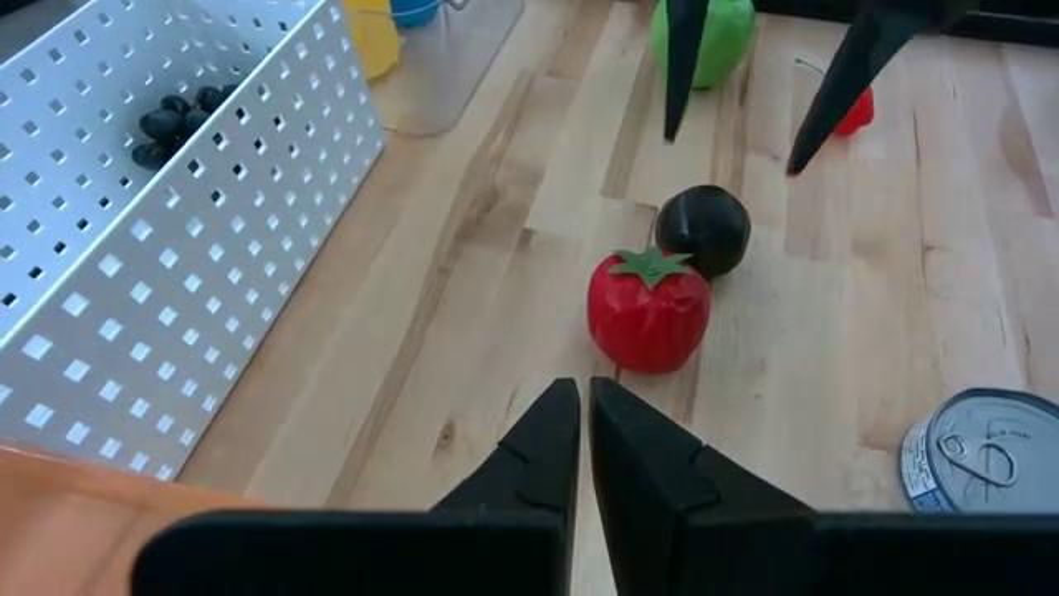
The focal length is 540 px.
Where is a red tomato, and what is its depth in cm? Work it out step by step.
Location: (649, 292)
Edge pixels: (648, 249), (648, 371)
Size in the image = 371 − 249 = 122 px
True size ≈ 6.6 cm
Distance = focal length × true size ÷ size in the image = 540 × 6.6 ÷ 122 = 29.2 cm
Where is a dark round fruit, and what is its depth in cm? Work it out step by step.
Location: (704, 221)
Edge pixels: (668, 202), (743, 253)
Size in the image = √((743 − 668)² + (253 − 202)²) = 91 px
True size ≈ 5.4 cm
Distance = focal length × true size ÷ size in the image = 540 × 5.4 ÷ 91 = 32.0 cm
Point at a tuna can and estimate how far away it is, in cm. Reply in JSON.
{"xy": [980, 452], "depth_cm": 25.2}
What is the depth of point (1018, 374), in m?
0.304
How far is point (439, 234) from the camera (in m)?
0.371
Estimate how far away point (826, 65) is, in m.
0.465
